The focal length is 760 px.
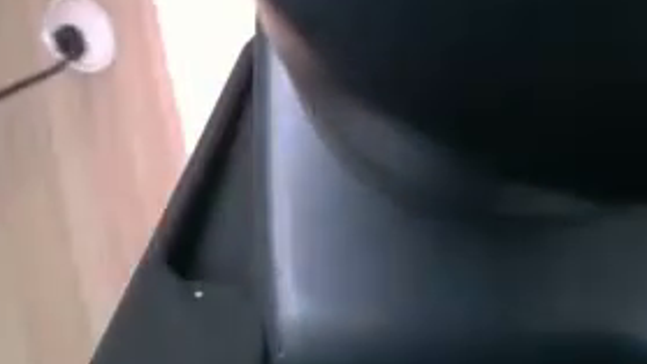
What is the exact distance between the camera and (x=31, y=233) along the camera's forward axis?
457 millimetres

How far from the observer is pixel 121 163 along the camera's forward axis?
1.705ft

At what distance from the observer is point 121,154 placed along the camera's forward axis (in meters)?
0.52

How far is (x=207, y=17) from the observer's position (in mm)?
545

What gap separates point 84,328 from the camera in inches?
18.68

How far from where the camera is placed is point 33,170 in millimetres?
465

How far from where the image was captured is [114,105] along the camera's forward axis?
523mm

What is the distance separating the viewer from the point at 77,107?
19.59 inches
